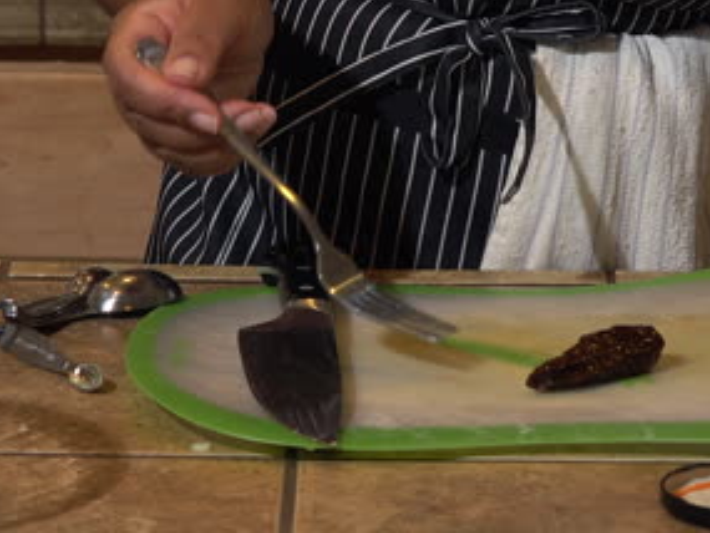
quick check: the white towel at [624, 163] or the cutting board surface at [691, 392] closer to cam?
cutting board surface
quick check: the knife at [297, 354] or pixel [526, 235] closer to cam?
knife at [297, 354]
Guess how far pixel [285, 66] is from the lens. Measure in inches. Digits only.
62.2
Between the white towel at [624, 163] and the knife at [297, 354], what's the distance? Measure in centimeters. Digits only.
30.5
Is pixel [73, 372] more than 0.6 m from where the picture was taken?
yes
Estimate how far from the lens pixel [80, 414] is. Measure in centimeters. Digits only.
125.9
